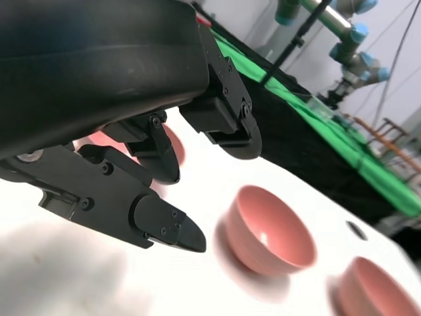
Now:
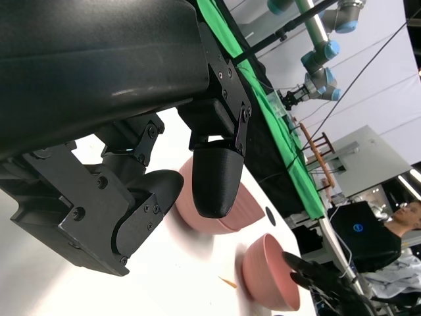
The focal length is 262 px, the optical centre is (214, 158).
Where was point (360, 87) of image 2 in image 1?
[409, 56]
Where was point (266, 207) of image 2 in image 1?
[347, 221]
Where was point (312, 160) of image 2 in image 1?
[384, 151]
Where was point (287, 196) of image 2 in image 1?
[369, 200]
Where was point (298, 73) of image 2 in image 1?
[333, 69]
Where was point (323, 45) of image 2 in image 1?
[348, 32]
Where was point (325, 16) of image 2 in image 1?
[339, 3]
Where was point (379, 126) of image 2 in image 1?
out of view
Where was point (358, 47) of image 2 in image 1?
[388, 18]
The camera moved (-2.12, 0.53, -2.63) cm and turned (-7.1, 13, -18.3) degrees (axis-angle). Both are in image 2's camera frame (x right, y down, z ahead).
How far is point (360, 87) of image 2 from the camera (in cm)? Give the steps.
Match in image 1: (409, 56)
Lens distortion: small
Without the rotation = (409, 56) rotated by (7.1, -13, 18.3) degrees = (358, 87)
Shift in x = 358 - 360 = -2 px, too small to triangulate
Depth ~ 214.9 cm
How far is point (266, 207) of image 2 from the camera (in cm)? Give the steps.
Match in image 1: (347, 221)
Lens distortion: small
Without the rotation = (347, 221) rotated by (7.1, -13, 18.3) degrees = (259, 210)
Shift in x = 259 - 266 = -7 px, too small to triangulate
Depth ~ 75.0 cm
